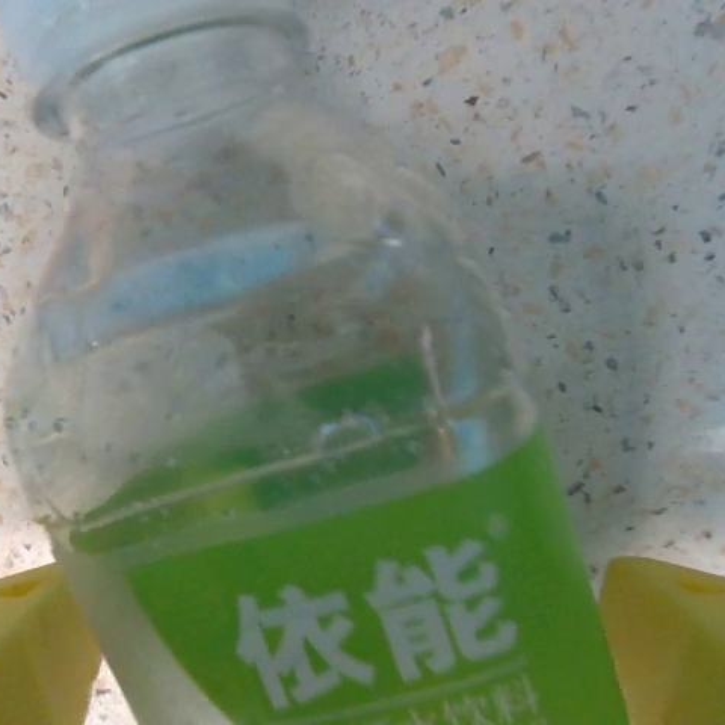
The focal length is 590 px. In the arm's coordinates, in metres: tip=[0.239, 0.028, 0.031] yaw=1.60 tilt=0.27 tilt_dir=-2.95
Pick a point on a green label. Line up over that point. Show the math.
Green label: pixel (429, 607)
Spot straight below the gripper: (352, 588)
Gap right in the picture ≈ 0.010 m
Gap up in the picture ≈ 0.011 m, ignoring height (the point only appears below the landing spot because of the viewpoint)
Picture right, in the arm's axes = (cos(yaw), sin(yaw)) = (cos(1.60), sin(1.60)) = (-0.029, 1.000)
Picture up, in the arm's axes = (-sin(yaw), cos(yaw)) = (-1.000, -0.029)
Move = gap right * picture right + gap up * picture up = 0.010 * (-0.029, 1.000) + 0.011 * (-1.000, -0.029) = (-0.011, 0.010) m
Target = tip + move = (0.239, 0.028) + (-0.011, 0.010) = (0.228, 0.038) m
Length of the move = sqrt((-0.011)^2 + 0.010^2) = 0.015 m
Lined up before the move (within 0.02 m)? 0.015 < 0.02, so yes
